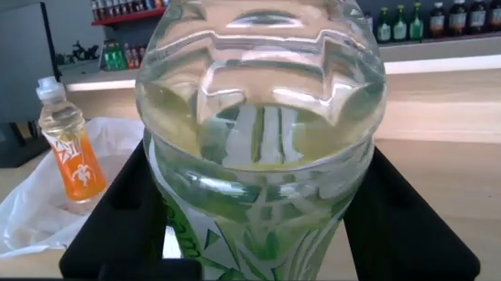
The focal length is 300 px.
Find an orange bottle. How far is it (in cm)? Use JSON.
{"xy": [60, 116], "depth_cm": 49.9}
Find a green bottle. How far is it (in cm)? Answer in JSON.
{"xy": [417, 25], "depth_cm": 172.1}
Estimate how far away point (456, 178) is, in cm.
45.8
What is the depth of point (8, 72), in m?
0.791
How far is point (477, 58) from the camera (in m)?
0.401
